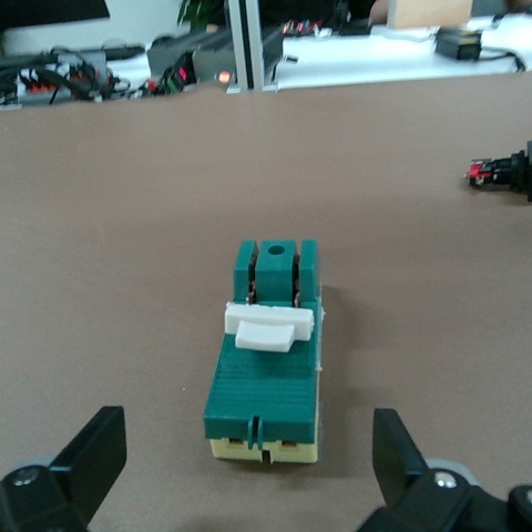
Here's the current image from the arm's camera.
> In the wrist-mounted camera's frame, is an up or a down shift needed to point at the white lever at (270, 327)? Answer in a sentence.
Nudge it up.
